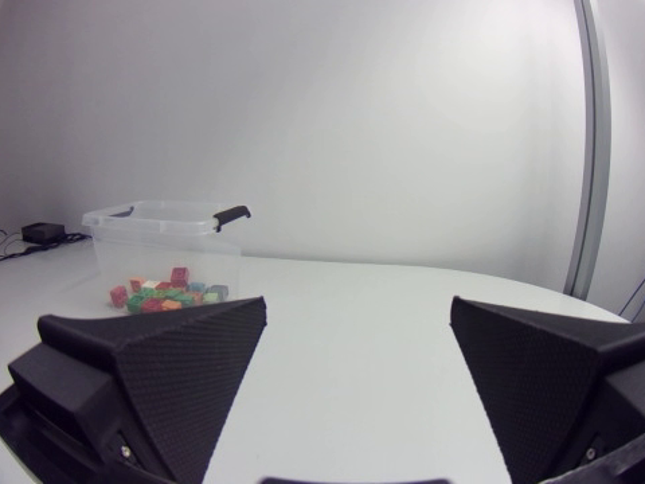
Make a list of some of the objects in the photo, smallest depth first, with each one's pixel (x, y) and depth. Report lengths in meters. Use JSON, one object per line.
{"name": "clear plastic bin", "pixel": [152, 256], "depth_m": 0.369}
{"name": "colored toy block", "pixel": [179, 276], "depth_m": 0.377}
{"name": "colored toy block", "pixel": [151, 305], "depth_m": 0.397}
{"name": "colored toy block", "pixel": [118, 296], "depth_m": 0.398}

